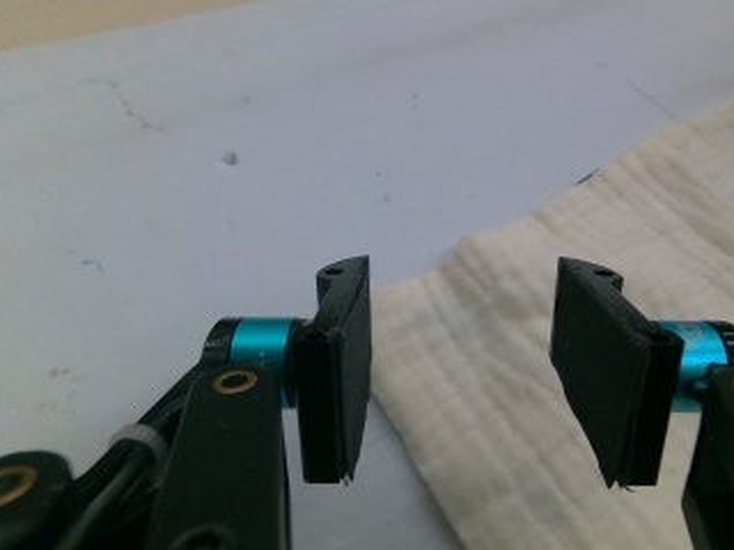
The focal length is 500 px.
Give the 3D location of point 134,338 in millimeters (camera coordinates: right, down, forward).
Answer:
(-66, 18, 149)

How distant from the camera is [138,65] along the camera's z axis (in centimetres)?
21.5

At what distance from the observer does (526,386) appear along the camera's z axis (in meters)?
0.15

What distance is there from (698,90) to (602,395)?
0.24 metres

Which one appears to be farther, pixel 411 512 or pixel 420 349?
pixel 420 349

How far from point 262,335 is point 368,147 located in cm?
13.3

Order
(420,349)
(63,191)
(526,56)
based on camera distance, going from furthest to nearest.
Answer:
1. (526,56)
2. (63,191)
3. (420,349)

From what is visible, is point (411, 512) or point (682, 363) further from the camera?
point (411, 512)

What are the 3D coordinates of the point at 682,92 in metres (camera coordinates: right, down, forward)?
(0.162, -0.094, 0.241)

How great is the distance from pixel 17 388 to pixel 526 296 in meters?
0.15

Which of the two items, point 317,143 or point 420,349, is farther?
point 317,143

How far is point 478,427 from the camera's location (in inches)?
5.51

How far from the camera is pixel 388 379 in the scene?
0.481 ft

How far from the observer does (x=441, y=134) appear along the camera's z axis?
207 millimetres

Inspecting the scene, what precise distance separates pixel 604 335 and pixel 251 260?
0.382 feet

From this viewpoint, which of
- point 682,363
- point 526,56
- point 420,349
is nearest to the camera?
point 682,363

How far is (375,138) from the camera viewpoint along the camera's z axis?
7.96 inches

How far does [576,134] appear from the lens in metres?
0.21

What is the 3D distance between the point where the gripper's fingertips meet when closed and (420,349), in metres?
0.04

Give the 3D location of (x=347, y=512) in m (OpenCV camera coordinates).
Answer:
(-0.005, 0.060, 0.127)

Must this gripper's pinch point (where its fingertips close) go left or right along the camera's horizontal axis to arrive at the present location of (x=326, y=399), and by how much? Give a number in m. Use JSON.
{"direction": "left", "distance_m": 0.027}

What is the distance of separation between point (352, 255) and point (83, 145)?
10.6 centimetres

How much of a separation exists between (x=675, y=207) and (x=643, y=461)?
160mm

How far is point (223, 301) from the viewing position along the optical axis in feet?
0.52

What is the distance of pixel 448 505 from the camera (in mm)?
128

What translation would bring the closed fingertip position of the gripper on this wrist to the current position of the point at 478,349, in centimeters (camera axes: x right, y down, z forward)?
(1.4, 1.6, 4.2)

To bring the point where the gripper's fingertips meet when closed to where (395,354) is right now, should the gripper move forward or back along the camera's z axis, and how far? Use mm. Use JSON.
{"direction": "forward", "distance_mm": 39}
